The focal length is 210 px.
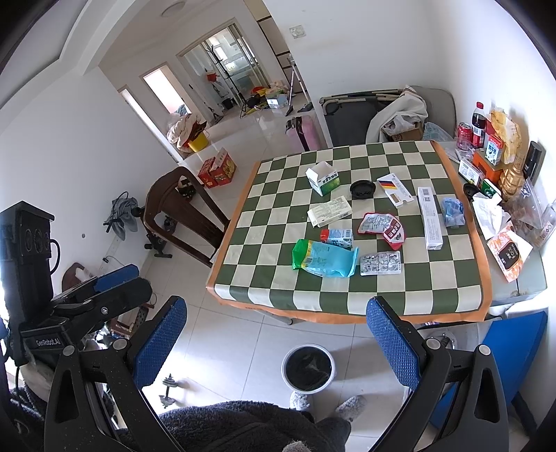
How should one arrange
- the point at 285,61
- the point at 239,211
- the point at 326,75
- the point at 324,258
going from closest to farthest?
the point at 324,258 < the point at 239,211 < the point at 326,75 < the point at 285,61

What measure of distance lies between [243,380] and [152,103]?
444.2 cm

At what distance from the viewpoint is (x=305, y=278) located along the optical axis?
598mm

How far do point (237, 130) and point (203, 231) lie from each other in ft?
9.839

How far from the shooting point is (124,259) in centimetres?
196.8

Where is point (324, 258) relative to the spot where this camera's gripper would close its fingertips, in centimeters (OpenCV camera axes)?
(12.9, 2.2, 44.9)

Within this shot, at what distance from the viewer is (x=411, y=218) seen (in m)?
0.556

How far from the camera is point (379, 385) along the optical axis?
0.841 metres

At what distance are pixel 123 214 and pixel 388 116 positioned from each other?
7.764ft

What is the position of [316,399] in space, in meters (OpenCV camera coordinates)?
(0.221, 0.906, 0.927)

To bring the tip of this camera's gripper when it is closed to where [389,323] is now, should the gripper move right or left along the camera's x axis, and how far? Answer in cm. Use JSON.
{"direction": "right", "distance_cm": 5.6}

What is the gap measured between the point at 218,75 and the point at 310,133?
4.232 meters

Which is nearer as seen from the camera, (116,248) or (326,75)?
(326,75)

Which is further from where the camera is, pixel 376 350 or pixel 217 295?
pixel 376 350

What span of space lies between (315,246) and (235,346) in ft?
3.578

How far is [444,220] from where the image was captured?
1.634 ft

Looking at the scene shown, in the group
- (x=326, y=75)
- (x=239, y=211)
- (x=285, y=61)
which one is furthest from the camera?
(x=285, y=61)

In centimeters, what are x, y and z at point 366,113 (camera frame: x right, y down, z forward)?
(59.8, -82.1, 117.4)

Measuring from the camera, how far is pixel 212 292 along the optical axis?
0.732m

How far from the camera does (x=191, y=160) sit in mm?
3557

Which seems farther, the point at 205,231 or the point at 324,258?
the point at 205,231

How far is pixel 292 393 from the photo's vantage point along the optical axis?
1.002 m

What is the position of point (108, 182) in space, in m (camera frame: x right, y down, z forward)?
(-1.868, -0.604, 1.787)

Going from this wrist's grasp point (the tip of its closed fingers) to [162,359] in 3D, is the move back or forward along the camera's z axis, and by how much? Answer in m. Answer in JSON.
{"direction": "back", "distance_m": 0.046}

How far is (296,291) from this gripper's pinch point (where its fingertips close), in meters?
0.475

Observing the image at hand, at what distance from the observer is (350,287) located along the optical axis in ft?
1.732

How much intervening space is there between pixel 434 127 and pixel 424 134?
3.29 inches
